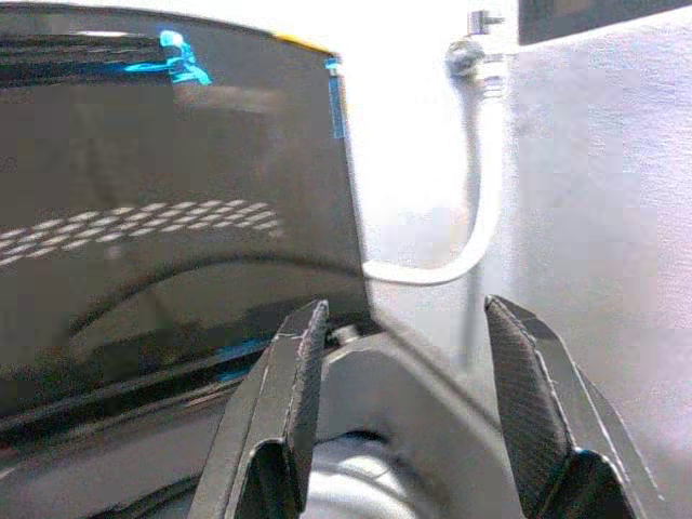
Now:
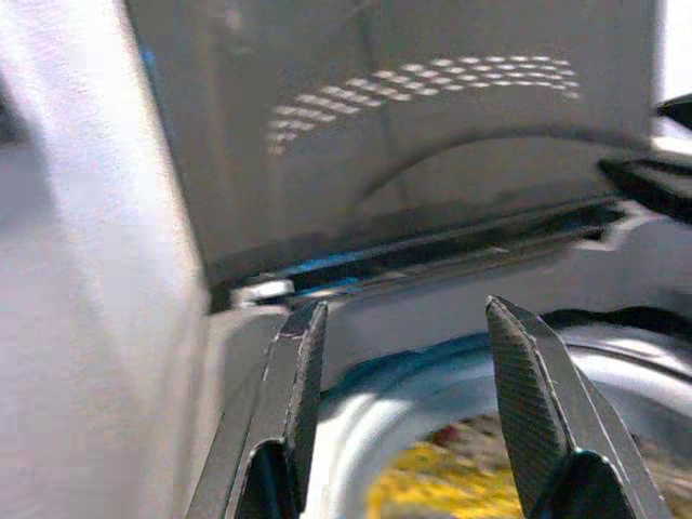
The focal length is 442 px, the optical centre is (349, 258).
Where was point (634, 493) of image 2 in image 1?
on the gripper
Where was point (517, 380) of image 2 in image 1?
on the gripper
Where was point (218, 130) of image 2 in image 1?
out of view
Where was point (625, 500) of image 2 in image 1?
on the gripper
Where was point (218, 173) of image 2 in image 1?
out of view
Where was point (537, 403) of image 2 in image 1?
on the gripper
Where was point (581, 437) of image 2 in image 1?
on the gripper
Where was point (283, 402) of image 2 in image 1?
on the gripper
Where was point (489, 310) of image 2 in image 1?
on the gripper
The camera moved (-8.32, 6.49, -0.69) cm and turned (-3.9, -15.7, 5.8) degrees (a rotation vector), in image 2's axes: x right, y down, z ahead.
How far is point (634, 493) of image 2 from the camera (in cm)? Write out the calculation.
Same point in image 1: it moves with the camera, so can't triangulate
Depth ≈ 6.0 cm
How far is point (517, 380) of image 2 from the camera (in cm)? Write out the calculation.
Same point in image 1: it moves with the camera, so can't triangulate
Depth ≈ 8.7 cm
